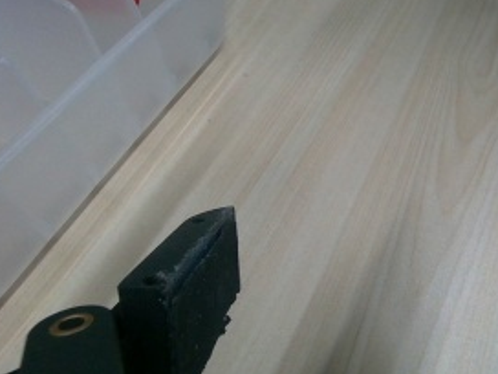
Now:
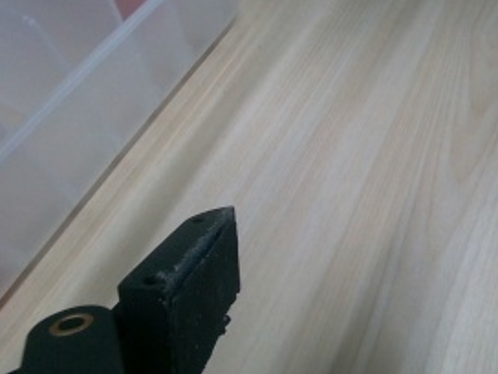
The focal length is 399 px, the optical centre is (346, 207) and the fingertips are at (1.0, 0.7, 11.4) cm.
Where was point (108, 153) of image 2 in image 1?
[86, 185]
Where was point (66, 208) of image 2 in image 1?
[40, 242]
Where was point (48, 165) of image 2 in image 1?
[19, 202]
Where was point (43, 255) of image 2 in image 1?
[13, 291]
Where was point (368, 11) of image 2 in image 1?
[356, 38]
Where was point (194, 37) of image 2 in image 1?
[179, 66]
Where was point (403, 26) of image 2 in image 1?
[390, 54]
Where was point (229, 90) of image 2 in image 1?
[214, 119]
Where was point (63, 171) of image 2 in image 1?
[36, 205]
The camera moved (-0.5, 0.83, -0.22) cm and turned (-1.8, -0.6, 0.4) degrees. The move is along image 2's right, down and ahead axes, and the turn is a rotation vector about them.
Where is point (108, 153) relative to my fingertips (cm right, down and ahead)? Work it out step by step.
Same point in image 1: (86, 185)
Lens distortion: small
Corrected for the turn = (86, 185) rotated by (1.8, 0.6, -0.4) degrees = (91, 174)
Parallax in y = 174 − 153 = 21 px
Pixels from centre = 174 − 207 = -33 px
Depth = (focal length × move down − pixels from centre × move ahead) / parallax = (399 × 0.83 − (-33) × (-0.22)) / 21 = (331.17 − 7.26) / 21 = 323.91 / 21 = 15.4 cm
Right of the camera = (x − centre x) × depth / focal length = (108 − 346) × 15.4 / 399 = -9.2 cm
Down from the camera = (y − centre y) × depth / focal length = (153 − 207) × 15.4 / 399 = -2.1 cm
Offset = (right, down, depth) − fingertips = (-9.2, -2.1, 15.4) − (1.0, 0.7, 11.4) = (-10.2, -2.8, 4.0) cm
Between the fingers? no
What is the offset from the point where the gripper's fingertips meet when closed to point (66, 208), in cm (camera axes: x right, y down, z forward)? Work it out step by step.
Same point in image 1: (40, 242)
Lens distortion: small
Corrected for the turn = (40, 242) rotated by (1.8, 0.6, -0.4) degrees = (47, 231)
Parallax in y = 231 − 208 = 23 px
Pixels from centre = 231 − 207 = 24 px
Depth = (focal length × move down − pixels from centre × move ahead) / parallax = (399 × 0.83 − 24 × (-0.22)) / 23 = (331.17 − (-5.28)) / 23 = 336.45 / 23 = 14.6 cm
Right of the camera = (x − centre x) × depth / focal length = (66 − 346) × 14.6 / 399 = -10.2 cm
Down from the camera = (y − centre y) × depth / focal length = (208 − 207) × 14.6 / 399 = 0.0 cm
Offset = (right, down, depth) − fingertips = (-10.2, 0.0, 14.6) − (1.0, 0.7, 11.4) = (-11.2, -0.7, 3.2) cm
Between the fingers? no
